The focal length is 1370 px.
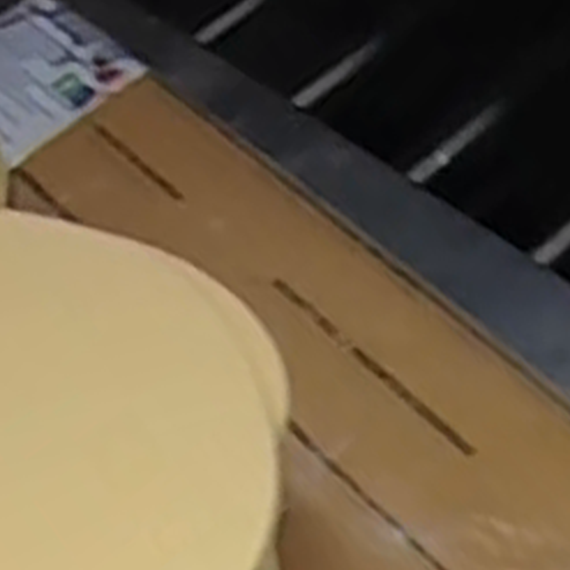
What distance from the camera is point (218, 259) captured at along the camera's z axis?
43.8 cm

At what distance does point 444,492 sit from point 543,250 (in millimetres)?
144

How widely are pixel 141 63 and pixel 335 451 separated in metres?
0.19

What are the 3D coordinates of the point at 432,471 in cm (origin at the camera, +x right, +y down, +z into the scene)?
(4.2, 5.3, 38.2)

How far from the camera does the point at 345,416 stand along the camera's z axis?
0.40 meters

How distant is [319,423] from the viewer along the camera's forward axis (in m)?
0.40

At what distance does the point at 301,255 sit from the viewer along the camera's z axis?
0.44 metres

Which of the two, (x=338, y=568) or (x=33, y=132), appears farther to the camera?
(x=33, y=132)

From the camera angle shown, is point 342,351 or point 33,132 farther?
point 33,132

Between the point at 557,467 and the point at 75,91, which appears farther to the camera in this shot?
the point at 75,91

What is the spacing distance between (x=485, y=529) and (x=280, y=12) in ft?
1.01

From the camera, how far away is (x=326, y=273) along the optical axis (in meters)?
0.43

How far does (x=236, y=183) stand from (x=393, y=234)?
5.5 cm

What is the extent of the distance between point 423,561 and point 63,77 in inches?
9.40

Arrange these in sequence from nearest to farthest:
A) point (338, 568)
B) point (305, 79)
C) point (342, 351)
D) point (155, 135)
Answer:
point (338, 568)
point (342, 351)
point (155, 135)
point (305, 79)

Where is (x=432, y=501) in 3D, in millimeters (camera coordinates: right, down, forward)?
(41, 60, 374)

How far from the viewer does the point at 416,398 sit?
1.309ft

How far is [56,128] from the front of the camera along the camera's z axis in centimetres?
49.5

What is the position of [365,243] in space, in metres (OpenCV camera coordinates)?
(0.026, -0.013, 0.441)

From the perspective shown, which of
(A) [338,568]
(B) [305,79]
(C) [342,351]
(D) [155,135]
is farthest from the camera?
(B) [305,79]

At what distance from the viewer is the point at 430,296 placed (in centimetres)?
42.1

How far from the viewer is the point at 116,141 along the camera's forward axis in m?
0.49

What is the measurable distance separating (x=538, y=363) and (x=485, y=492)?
0.05 m
